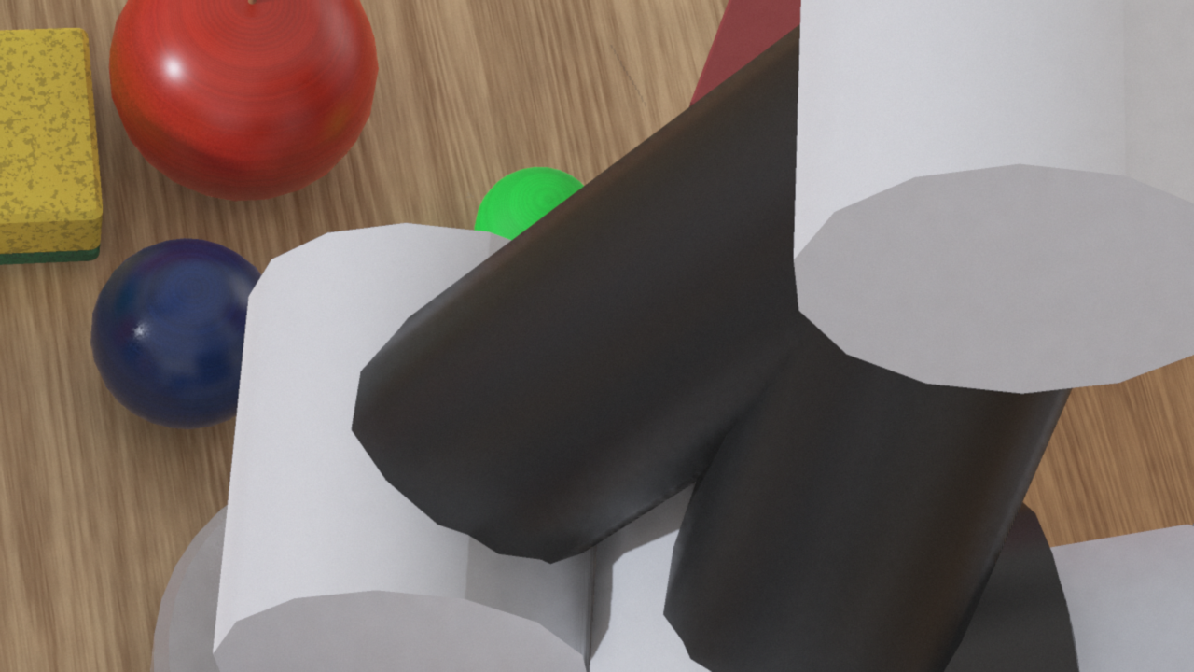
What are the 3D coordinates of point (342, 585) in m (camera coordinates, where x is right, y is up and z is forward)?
(-0.063, -0.062, 1.043)

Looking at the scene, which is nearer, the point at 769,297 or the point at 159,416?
the point at 769,297

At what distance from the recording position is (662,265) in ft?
3.15

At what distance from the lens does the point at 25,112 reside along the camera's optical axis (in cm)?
127.4

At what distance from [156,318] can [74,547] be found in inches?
2.96

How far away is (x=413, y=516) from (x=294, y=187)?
246mm

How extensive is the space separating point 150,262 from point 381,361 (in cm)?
18.4

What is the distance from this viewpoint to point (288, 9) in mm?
1250

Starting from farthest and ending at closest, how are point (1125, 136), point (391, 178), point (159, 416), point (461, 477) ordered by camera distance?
point (391, 178)
point (159, 416)
point (461, 477)
point (1125, 136)

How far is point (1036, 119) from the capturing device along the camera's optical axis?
85.5cm

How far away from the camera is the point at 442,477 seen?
104.1 centimetres

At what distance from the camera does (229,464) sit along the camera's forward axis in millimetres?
1259

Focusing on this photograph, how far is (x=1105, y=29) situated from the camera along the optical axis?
867mm

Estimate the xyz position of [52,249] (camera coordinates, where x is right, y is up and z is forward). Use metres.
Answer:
(-0.165, 0.026, 1.275)

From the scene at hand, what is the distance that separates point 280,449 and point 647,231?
154mm

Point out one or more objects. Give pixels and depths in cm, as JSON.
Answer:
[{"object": "ball", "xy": [174, 332], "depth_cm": 121.7}]

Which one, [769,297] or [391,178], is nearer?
[769,297]

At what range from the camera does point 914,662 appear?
1016mm
